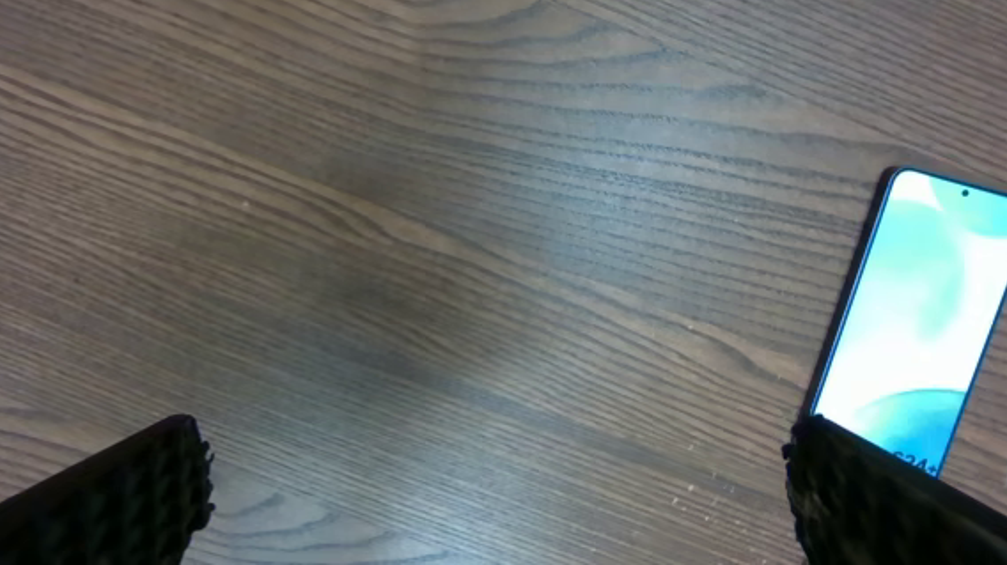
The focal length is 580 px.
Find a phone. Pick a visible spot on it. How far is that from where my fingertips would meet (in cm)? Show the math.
Where the fingertips would meet: at (477, 451), depth ≈ 9.5 cm
Phone: at (949, 227), depth ≈ 28.2 cm
Ahead = object depth − fingertip depth = 28.2 − 9.5 = 18.7 cm
Right of the fingertips ≈ 23.1 cm
Down from the fingertips ≈ -4.3 cm
Total distance = √(ahead² + right² + down²) = √(18.7² + 23.1² + (-4.3)²) = 30.0 cm
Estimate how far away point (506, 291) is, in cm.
29.3
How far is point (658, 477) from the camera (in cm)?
30.5
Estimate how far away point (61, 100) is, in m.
0.280
